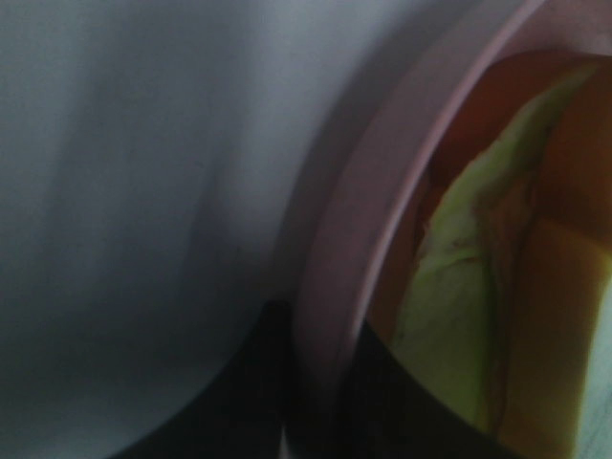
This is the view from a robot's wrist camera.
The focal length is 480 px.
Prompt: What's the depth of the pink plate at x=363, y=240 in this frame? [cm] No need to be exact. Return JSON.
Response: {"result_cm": 8}

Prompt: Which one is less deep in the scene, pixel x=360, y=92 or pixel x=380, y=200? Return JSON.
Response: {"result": "pixel x=380, y=200"}

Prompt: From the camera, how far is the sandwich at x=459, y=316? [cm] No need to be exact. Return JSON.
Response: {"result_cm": 12}

